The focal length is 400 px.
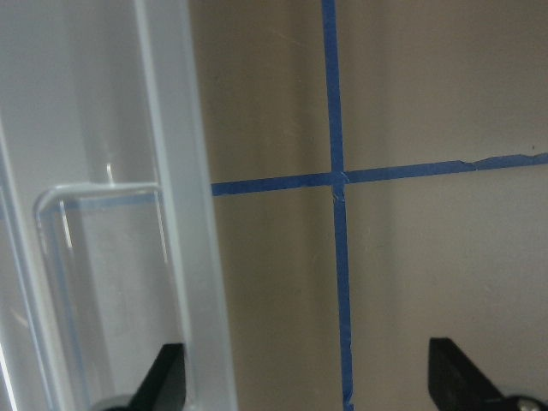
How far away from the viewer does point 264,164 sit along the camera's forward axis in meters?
0.30

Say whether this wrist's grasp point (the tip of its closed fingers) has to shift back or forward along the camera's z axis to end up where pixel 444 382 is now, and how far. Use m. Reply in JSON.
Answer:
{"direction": "back", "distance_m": 0.027}

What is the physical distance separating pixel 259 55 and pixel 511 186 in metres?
0.23

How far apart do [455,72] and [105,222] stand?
290mm

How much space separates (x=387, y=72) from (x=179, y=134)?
163 millimetres

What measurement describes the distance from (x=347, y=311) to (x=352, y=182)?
0.357ft

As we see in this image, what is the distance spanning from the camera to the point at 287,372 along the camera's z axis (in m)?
0.34

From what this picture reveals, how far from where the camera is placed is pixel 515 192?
0.33 meters

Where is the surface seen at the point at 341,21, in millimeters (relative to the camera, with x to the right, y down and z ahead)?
(45, -132, 289)

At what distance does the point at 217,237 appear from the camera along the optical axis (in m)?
0.31

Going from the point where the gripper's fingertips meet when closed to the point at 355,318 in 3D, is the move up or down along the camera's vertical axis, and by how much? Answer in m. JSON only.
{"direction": "down", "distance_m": 0.038}

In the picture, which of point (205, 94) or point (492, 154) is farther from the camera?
point (492, 154)

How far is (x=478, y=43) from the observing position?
30.0 cm

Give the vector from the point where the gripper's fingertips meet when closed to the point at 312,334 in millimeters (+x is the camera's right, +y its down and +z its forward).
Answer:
(18, 51, 174)

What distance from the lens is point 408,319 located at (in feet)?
1.11

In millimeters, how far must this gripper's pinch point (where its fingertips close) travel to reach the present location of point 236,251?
162

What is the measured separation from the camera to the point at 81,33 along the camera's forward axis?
27.4 cm

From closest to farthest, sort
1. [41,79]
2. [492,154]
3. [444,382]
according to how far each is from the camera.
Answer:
[444,382] < [41,79] < [492,154]

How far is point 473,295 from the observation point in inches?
13.42

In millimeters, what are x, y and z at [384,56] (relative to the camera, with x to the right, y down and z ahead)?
(79, -110, 296)

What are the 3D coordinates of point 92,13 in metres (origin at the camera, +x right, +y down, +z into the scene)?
(-0.129, -0.131, 0.272)

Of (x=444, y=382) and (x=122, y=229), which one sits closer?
(x=444, y=382)

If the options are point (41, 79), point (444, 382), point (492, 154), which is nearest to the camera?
point (444, 382)

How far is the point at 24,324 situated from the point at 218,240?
166 mm

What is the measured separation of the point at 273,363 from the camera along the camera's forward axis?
1.100ft

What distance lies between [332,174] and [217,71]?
4.53 inches

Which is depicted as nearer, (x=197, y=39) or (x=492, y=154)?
(x=197, y=39)
